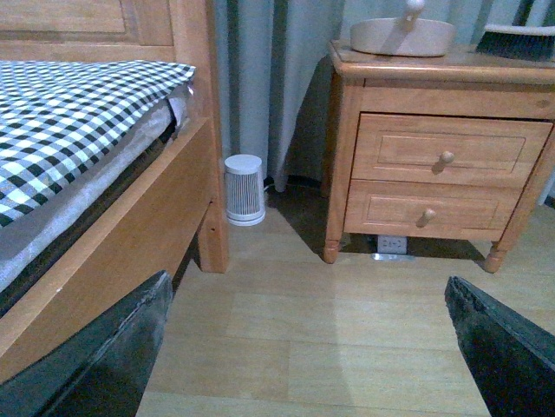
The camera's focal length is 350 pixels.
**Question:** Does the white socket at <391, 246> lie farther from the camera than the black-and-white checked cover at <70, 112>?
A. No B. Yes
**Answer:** B

